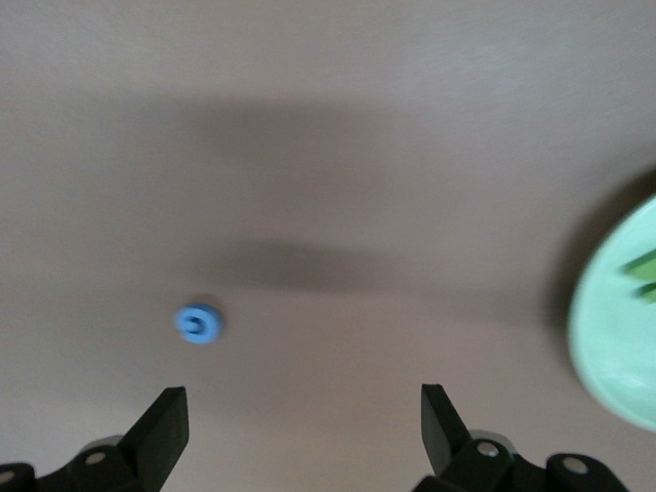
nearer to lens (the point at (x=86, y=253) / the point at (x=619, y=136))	The point at (x=619, y=136).
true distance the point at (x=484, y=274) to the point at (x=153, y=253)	24.0 cm.
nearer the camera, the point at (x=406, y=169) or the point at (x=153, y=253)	The point at (x=406, y=169).
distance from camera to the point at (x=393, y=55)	23.1 cm.
